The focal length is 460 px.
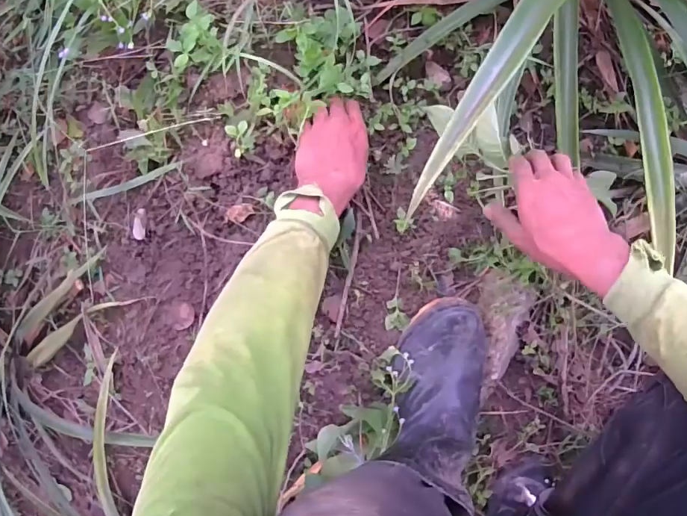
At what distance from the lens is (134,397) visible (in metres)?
0.615

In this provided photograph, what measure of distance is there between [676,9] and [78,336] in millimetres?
975

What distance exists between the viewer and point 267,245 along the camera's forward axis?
43.4 centimetres

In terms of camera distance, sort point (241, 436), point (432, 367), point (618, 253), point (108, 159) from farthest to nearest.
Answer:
point (108, 159), point (432, 367), point (618, 253), point (241, 436)

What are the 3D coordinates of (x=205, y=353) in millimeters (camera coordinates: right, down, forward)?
(-110, 77, 348)

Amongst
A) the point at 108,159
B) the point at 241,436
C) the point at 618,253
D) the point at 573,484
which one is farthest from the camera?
the point at 108,159

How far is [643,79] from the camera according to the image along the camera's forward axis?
448mm

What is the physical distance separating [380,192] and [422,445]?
32.5 centimetres

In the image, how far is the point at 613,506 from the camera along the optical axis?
0.345 meters

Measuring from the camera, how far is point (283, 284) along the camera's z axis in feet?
1.361

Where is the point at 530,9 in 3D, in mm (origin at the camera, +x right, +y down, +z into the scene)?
(170, -232, 356)

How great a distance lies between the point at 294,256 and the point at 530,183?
0.235 meters

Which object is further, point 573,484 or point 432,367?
point 432,367

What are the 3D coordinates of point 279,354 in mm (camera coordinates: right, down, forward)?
(-55, 82, 380)

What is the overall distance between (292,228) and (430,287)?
0.220 metres

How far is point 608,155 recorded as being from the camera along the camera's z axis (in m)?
0.607

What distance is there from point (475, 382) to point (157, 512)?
407 millimetres

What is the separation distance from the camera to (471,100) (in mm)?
350

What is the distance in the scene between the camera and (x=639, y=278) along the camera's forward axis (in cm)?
32.2

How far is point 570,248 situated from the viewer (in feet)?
1.201

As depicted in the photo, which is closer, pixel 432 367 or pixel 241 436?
pixel 241 436

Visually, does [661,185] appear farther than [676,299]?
Yes

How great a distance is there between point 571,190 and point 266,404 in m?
0.329
